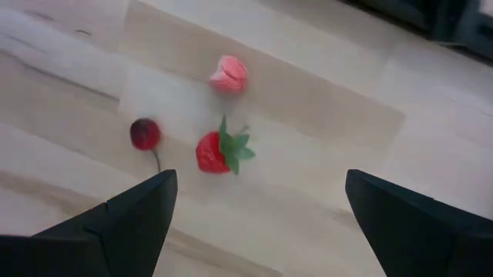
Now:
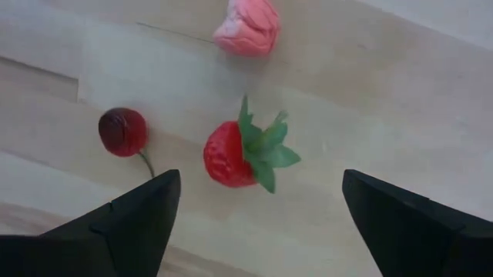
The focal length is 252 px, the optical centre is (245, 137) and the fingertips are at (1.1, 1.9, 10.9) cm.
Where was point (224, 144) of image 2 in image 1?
[209, 143]
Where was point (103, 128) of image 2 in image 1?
[132, 131]
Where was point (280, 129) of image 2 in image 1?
[244, 137]
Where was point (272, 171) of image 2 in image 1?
[238, 162]
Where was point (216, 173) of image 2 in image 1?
[204, 162]
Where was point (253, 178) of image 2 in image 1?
[227, 166]
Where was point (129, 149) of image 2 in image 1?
[147, 145]
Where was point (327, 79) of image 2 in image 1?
[276, 109]
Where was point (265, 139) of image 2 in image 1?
[233, 142]
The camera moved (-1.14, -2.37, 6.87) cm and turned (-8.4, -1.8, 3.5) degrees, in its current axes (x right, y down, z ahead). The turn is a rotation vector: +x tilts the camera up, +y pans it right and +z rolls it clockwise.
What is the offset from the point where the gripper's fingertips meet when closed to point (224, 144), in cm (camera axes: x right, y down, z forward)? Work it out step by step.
In image 1: (209, 143)
Lens distortion: small
Without the rotation = (209, 143) rotated by (8.4, 1.8, -3.5) degrees = (216, 108)
Shift in y = 108 - 144 = -36 px
Pixels from centre = 108 - 137 = -29 px
Depth = (focal length × move down - pixels from centre × move ahead) / shift = (252 × (-2.37) - (-29) × 6.87) / (-36) = (-597.24 - (-199.23)) / (-36) = -398.01 / (-36) = 11.1 cm
Right of the camera = (x - centre x) × depth / focal length = (224 - 245) × 11.1 / 252 = -0.9 cm
Down from the camera = (y - centre y) × depth / focal length = (144 - 137) × 11.1 / 252 = 0.3 cm
From the fingertips = (right, down, depth) - fingertips = (-0.9, 0.3, 11.1) - (1.1, 1.9, 10.9) = (-2.0, -1.6, 0.2) cm
Is that point where the fingertips would close? maybe
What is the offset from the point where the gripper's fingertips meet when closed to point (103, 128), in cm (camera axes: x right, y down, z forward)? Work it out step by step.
In image 1: (132, 131)
Lens distortion: small
Without the rotation = (132, 131) rotated by (8.4, 1.8, -3.5) degrees = (139, 101)
Shift in x = 139 - 103 = 36 px
Pixels from centre = 139 - 245 = -106 px
Depth = (focal length × move right - pixels from centre × move ahead) / shift = (252 × (-1.14) - (-106) × 6.87) / 36 = (-287.28 - (-728.22)) / 36 = 440.94 / 36 = 12.2 cm
Right of the camera = (x - centre x) × depth / focal length = (103 - 245) × 12.2 / 252 = -6.9 cm
Down from the camera = (y - centre y) × depth / focal length = (128 - 137) × 12.2 / 252 = -0.4 cm
From the fingertips = (right, down, depth) - fingertips = (-6.9, -0.4, 12.2) - (1.1, 1.9, 10.9) = (-8.0, -2.3, 1.3) cm
Is that point where the fingertips would close? no
